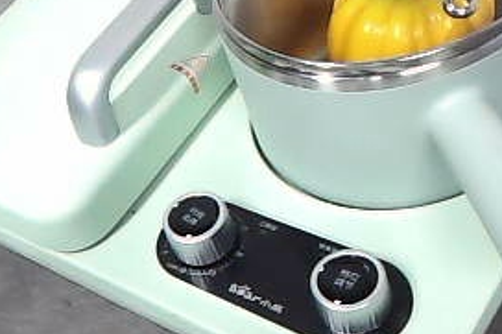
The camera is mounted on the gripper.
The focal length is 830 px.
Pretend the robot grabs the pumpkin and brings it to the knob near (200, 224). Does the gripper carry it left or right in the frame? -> left
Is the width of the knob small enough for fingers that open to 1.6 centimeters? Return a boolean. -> false
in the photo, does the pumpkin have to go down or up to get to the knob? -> down
